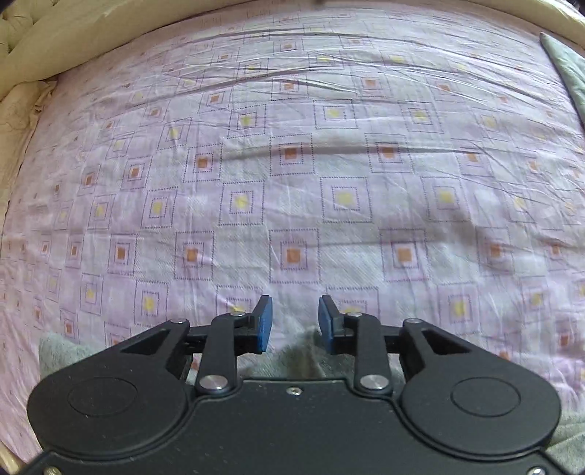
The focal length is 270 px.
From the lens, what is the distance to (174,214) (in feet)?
0.727

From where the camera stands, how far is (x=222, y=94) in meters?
0.258

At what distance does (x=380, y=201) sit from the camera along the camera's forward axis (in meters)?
0.199

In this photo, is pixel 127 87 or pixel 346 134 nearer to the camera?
pixel 346 134

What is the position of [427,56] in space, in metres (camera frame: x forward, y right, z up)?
(0.240, 0.155, 0.213)

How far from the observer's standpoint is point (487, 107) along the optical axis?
0.695 feet

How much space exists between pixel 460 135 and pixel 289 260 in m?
0.192

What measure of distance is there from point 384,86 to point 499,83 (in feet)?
0.540

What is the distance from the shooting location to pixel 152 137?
10.06 inches

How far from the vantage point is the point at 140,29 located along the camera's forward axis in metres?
0.343

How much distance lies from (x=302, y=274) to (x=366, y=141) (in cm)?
12.2

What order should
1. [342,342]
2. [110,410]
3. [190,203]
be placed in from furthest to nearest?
[190,203] → [342,342] → [110,410]

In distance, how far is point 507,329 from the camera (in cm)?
15.6

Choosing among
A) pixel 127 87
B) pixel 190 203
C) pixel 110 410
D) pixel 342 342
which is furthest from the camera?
pixel 127 87

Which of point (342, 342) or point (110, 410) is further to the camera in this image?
point (342, 342)

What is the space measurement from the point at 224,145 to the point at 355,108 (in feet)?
0.411

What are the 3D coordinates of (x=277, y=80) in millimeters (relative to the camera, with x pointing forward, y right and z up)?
(252, -18, 165)

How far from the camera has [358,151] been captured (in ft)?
0.705

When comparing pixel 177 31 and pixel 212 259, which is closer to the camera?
pixel 212 259

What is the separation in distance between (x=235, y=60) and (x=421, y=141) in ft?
0.775

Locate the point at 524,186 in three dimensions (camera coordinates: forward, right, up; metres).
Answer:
(0.184, 0.214, 0.049)

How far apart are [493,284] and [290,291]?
0.158m

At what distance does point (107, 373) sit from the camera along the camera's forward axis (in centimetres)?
5.4
